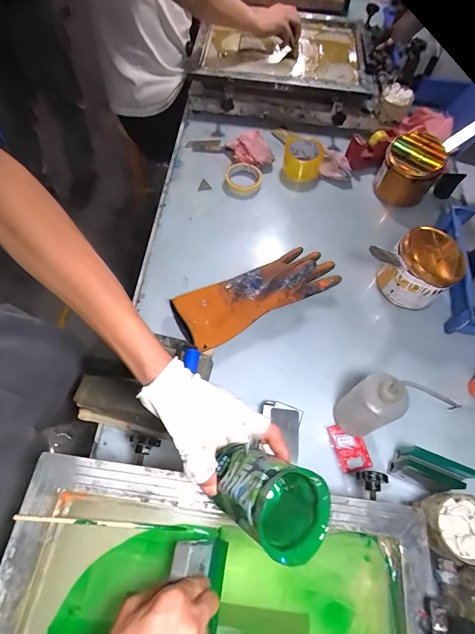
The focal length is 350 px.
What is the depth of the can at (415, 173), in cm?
84.3
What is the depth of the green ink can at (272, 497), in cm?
33.4
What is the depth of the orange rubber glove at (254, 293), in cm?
70.6
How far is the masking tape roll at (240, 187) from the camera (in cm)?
89.3
